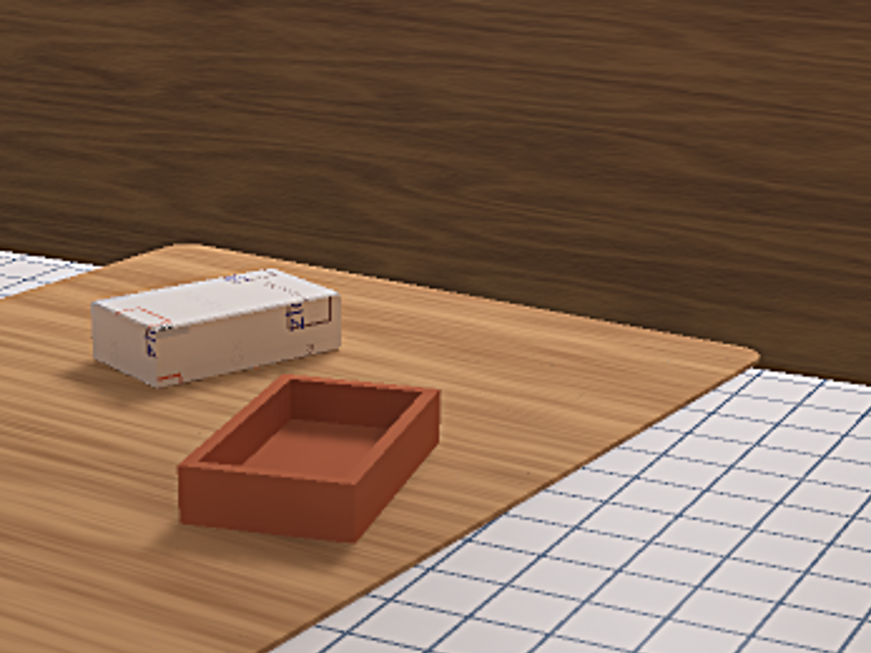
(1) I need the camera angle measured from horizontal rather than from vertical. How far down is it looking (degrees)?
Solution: About 17°.
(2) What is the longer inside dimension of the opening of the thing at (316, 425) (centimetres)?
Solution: About 8.4 cm.
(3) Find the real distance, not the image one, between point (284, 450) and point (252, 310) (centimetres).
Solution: About 10.5 cm.
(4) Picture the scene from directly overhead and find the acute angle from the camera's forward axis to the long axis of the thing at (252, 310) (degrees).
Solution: About 51°.
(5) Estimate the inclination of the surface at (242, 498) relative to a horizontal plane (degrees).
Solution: About 90°.
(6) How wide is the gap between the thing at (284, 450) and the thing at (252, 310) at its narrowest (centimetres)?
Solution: About 5.9 cm.
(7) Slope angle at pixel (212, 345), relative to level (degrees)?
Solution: About 90°.
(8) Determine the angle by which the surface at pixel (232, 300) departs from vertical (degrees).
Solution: About 89°.
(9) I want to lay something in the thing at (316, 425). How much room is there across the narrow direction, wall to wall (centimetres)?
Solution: About 4.7 cm.
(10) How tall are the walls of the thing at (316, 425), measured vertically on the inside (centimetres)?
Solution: About 1.4 cm.
